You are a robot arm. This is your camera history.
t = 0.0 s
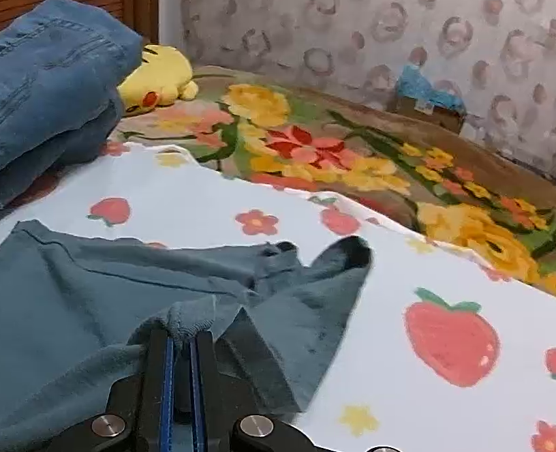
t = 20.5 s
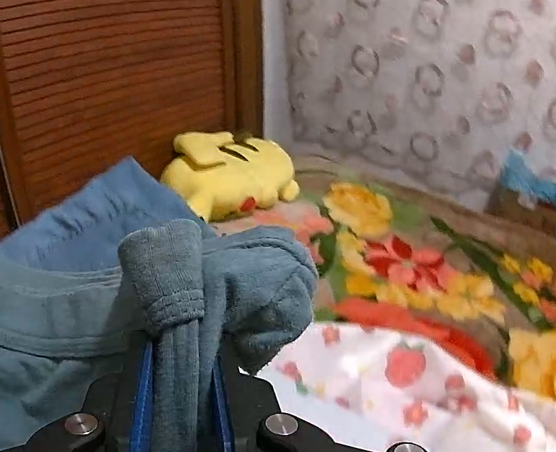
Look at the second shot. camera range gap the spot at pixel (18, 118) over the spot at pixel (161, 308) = 57.5 cm
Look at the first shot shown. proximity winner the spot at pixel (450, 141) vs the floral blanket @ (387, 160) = The floral blanket @ (387, 160)
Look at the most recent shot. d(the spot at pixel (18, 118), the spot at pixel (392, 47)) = 159.2 cm
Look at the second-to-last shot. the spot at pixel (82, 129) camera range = 34.4 cm
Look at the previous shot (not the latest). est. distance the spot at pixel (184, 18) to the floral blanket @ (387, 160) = 148.8 cm
